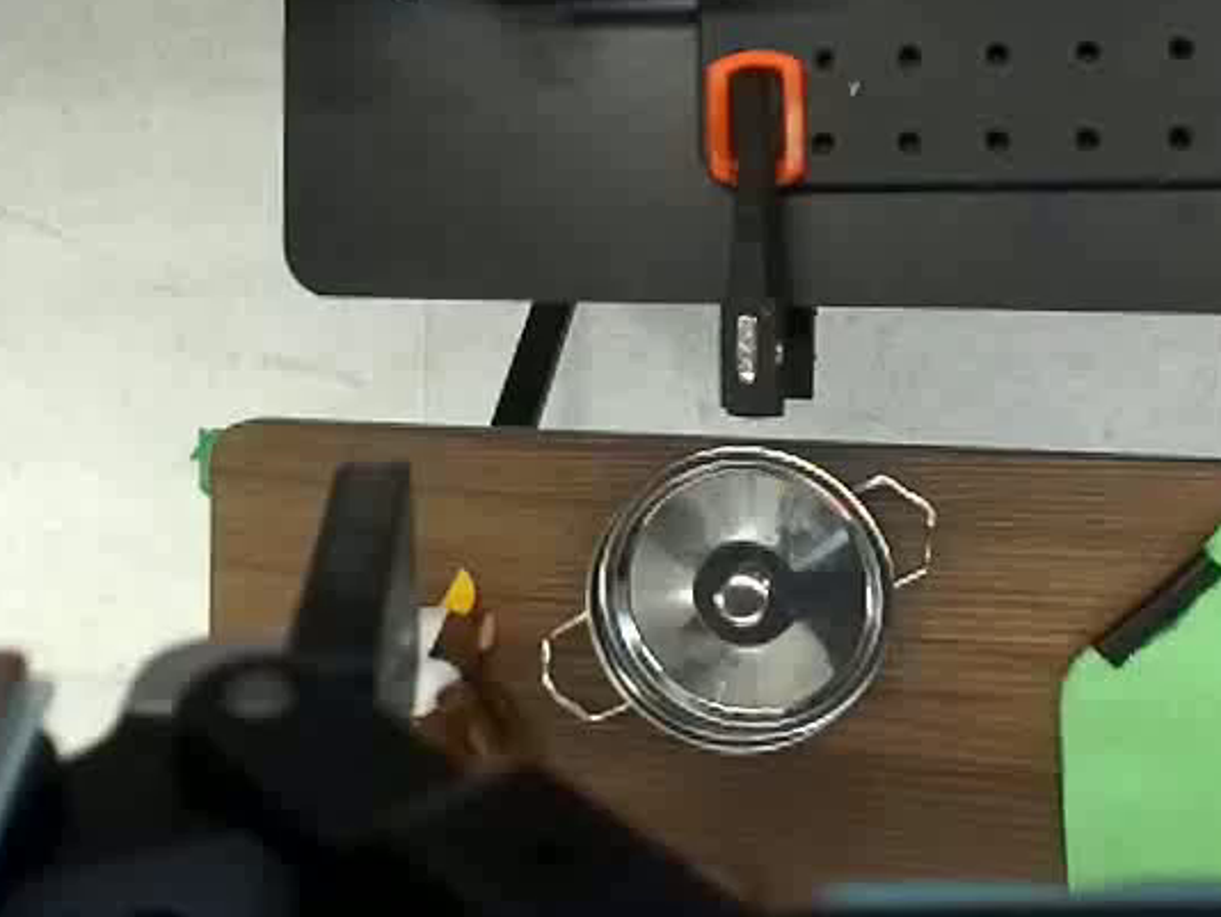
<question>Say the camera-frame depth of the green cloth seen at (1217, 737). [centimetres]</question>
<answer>55.9 centimetres.</answer>
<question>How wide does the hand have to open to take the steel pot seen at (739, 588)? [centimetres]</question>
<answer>9.9 centimetres.</answer>
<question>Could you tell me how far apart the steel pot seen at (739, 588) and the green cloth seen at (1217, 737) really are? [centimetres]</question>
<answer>16.7 centimetres.</answer>
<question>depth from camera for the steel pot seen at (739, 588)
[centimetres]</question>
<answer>55.2 centimetres.</answer>
